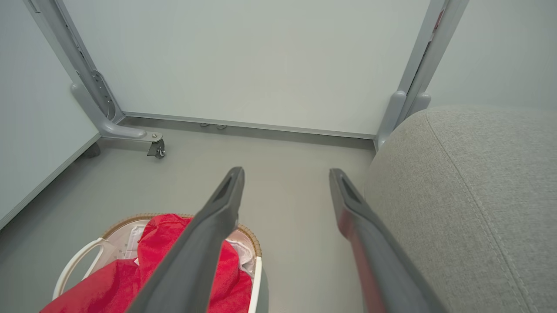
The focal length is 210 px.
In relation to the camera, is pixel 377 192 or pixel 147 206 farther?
pixel 147 206

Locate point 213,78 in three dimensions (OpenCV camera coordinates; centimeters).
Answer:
(-19.7, -24.1, 65.9)

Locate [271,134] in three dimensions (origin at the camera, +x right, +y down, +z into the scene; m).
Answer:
(-0.025, -0.083, 0.835)

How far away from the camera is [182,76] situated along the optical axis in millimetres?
671

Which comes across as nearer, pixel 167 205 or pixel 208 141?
pixel 167 205

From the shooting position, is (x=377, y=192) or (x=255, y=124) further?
(x=255, y=124)

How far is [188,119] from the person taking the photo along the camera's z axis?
2.591 ft

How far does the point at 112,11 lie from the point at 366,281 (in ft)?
2.696

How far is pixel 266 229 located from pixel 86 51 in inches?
31.05

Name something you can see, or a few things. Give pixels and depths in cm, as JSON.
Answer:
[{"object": "basket", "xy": [71, 265], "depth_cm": 32.1}]

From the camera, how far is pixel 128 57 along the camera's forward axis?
2.143 ft

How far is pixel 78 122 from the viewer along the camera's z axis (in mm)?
632

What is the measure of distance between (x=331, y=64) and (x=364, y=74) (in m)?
0.097

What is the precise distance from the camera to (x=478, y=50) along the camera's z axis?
0.498 meters

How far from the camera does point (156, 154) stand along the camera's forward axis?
2.299 feet

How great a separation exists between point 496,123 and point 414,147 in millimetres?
107

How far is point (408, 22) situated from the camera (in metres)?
0.489

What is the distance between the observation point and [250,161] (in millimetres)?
726
